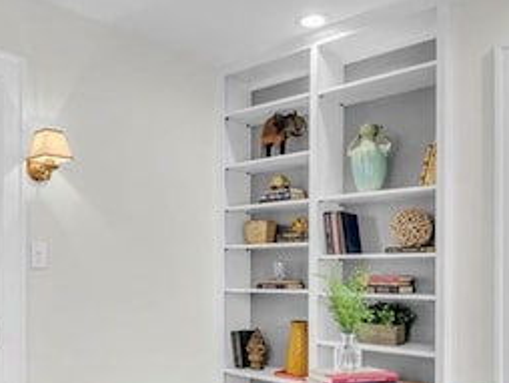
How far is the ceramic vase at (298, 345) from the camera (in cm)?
351.1
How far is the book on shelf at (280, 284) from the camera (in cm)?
365.6
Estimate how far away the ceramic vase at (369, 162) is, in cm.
313.5
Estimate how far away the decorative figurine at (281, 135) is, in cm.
365.0
